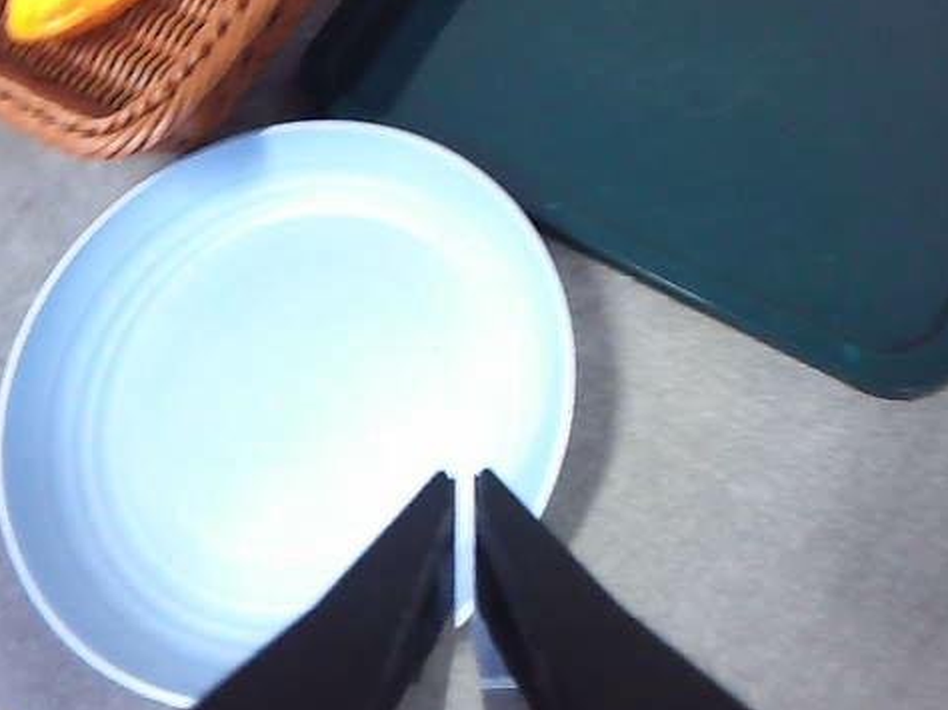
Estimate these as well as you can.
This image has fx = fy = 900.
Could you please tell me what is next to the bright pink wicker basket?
The wicker basket is actually brown rather than pink, and a round dish is next to it.
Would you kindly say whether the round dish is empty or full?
It is empty.
How far do I shift left or right to line up with the dark flat tray located at 723,105 (metres)?
right: 0.095 meters
How big is the sideways gap from the hand to the plate located at 283,401, and which way (metres)?
left: 0.063 meters
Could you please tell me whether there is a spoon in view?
No, there is no spoon in view.
